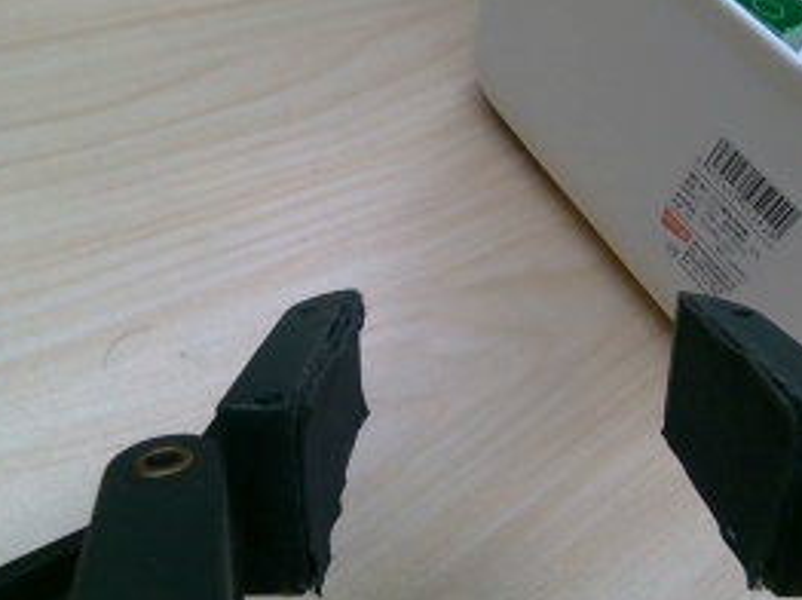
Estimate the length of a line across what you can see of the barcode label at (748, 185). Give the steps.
Real size ≈ 2.3 cm
Opposite edges: (713, 150), (789, 226)
Size in pixels = √((789 − 713)² + (226 − 150)²) = 107 px
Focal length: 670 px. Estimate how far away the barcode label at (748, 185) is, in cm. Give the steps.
Distance from the camera = focal length × real size / size in pixels = 670 × 2.3 / 107 = 14.4 cm
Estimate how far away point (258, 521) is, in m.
0.07
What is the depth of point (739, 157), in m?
0.14
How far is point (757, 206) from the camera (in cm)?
14.1
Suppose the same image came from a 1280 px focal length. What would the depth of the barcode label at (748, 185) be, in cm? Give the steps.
Distance from the camera = focal length × real size / size in pixels = 1280 × 2.3 / 107 = 27.5 cm
